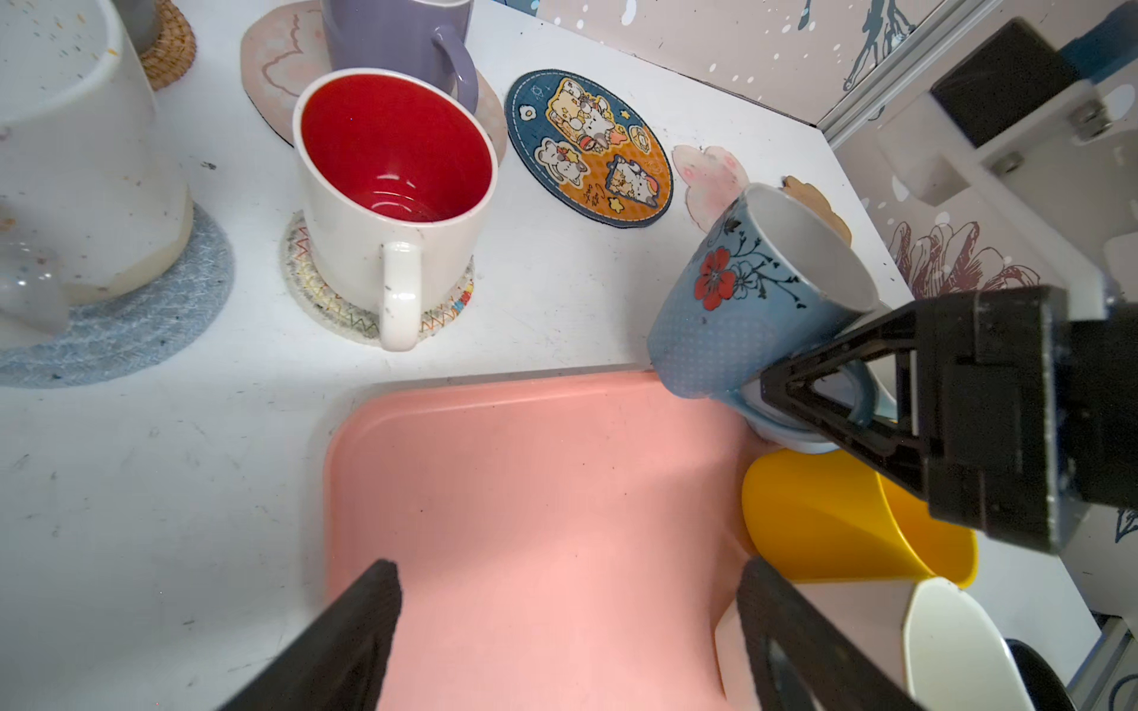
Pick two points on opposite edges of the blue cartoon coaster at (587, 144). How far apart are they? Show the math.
Physical span ≈ 17.7 cm
Opposite edges: (515, 83), (663, 213)
Span in pixels = √((663 - 515)² + (213 - 83)²) = 197 px
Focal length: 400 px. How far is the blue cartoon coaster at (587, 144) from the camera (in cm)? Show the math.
Depth = focal length × physical span / span in pixels = 400 × 17.7 / 197 = 35.9 cm
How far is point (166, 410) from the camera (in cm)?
17.4
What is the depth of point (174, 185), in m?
0.165
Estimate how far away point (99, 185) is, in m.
0.133
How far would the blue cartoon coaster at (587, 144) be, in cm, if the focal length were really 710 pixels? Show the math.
Depth = focal length × physical span / span in pixels = 710 × 17.7 / 197 = 63.8 cm
